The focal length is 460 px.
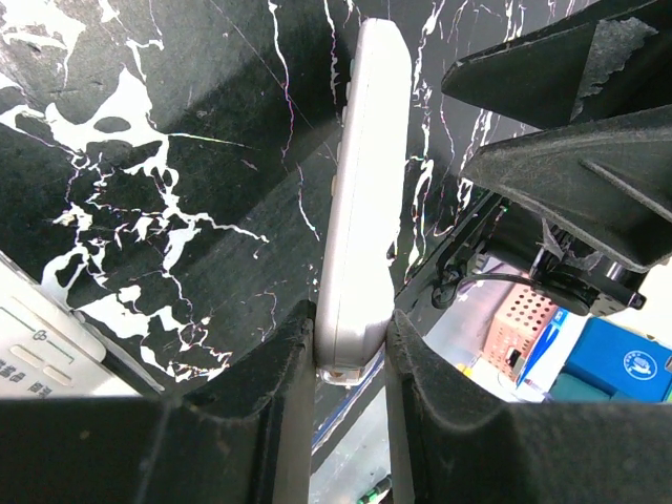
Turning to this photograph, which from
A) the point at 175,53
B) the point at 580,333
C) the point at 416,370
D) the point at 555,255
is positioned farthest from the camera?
the point at 580,333

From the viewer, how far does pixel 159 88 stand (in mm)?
134

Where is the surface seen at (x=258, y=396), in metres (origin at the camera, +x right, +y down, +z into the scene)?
(-0.013, 0.024, 0.076)

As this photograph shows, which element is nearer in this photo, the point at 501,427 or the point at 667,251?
the point at 501,427

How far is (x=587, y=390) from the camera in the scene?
241.6 cm

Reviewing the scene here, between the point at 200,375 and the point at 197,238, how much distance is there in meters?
0.07

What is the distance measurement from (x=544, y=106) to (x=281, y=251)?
0.13m

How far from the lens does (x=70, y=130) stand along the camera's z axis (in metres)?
0.12

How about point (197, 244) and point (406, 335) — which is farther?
point (197, 244)

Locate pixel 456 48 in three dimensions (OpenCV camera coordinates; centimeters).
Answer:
(6.9, -11.6, 25.6)

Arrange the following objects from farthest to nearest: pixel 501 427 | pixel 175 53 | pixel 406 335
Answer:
pixel 175 53
pixel 406 335
pixel 501 427

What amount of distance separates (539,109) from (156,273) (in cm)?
16.6

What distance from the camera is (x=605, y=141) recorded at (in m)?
0.13

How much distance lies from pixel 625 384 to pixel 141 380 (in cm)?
277.7

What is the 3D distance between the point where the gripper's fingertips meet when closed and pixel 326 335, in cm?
3.1

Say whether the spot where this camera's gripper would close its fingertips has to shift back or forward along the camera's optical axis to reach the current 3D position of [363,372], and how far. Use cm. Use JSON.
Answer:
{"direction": "back", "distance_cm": 2.4}

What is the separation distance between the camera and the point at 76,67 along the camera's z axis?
4.53 inches

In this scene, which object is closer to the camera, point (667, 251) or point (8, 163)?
point (8, 163)

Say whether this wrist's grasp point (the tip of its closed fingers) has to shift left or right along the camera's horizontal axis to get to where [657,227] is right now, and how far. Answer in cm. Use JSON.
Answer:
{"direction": "right", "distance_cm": 11.2}

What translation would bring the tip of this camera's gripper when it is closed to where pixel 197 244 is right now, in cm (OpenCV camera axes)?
(-5.7, -2.2, 2.5)

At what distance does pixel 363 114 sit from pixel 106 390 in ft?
0.37

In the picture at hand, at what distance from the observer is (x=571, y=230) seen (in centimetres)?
15.9

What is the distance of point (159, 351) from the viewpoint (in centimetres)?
18.4

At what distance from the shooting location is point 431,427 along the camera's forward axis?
0.06 metres

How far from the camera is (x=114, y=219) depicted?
14.3 cm

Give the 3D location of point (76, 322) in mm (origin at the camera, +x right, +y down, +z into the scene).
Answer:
(-66, 18, 117)

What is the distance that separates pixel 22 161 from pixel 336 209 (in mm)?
81
